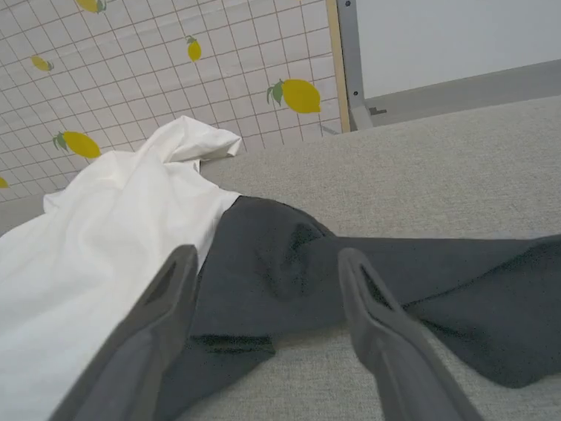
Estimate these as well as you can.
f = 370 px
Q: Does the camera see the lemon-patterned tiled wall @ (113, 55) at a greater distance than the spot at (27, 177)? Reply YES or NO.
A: NO
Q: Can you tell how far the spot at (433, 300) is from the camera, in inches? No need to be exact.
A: Estimated at 8in.
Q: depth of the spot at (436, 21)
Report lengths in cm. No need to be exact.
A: It's roughly 92cm from the lens.
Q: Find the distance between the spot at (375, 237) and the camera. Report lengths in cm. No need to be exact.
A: Roughly 25cm from the viewpoint.
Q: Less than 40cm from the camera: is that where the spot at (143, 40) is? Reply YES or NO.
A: NO
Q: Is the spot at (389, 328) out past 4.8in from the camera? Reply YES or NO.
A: NO
